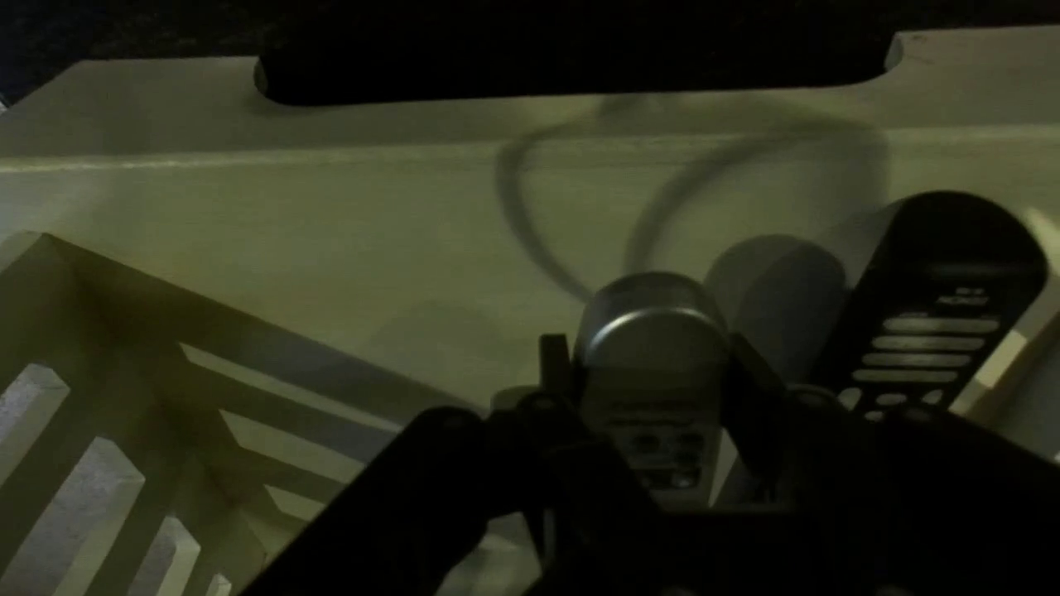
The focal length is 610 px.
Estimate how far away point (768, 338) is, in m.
0.24
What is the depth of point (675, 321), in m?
0.15
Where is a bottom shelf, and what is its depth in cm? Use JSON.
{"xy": [330, 215], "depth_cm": 20.3}
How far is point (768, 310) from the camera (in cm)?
22.8
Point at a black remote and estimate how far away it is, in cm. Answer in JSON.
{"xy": [936, 306], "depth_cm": 19.2}
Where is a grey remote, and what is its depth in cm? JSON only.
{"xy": [655, 330], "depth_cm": 15.4}
